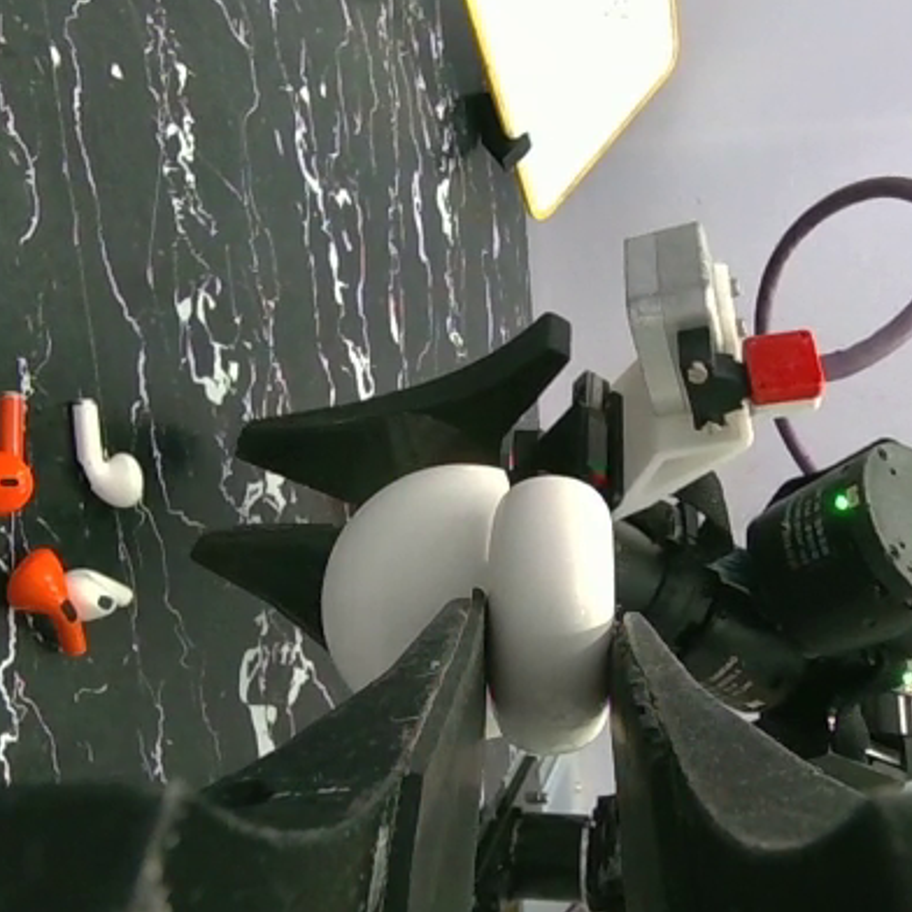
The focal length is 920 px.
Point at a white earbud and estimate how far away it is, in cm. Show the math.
Location: (117, 480)
Endpoints: (72, 415), (133, 503)
Apparent size = sqrt((133 - 72)^2 + (503 - 415)^2) = 107 px
True size: about 3.0 cm
Distance = focal length * true size / apparent size = 920 * 3.0 / 107 = 25.8 cm
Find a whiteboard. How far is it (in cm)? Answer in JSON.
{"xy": [571, 19], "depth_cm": 64.5}
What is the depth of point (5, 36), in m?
0.234
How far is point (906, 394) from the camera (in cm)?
81.8
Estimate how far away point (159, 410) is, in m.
0.293
